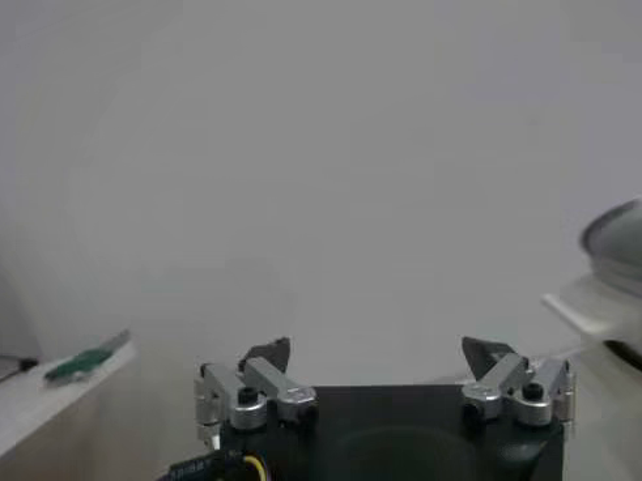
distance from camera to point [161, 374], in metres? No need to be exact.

Roughly 0.68 metres

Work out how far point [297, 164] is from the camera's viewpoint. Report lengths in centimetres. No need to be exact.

Roughly 60 centimetres

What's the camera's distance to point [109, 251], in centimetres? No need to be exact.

Roughly 67 centimetres

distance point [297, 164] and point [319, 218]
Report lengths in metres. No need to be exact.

Roughly 0.08 metres

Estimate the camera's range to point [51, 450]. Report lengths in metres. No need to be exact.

Roughly 0.74 metres

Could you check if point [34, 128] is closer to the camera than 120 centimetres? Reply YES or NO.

YES

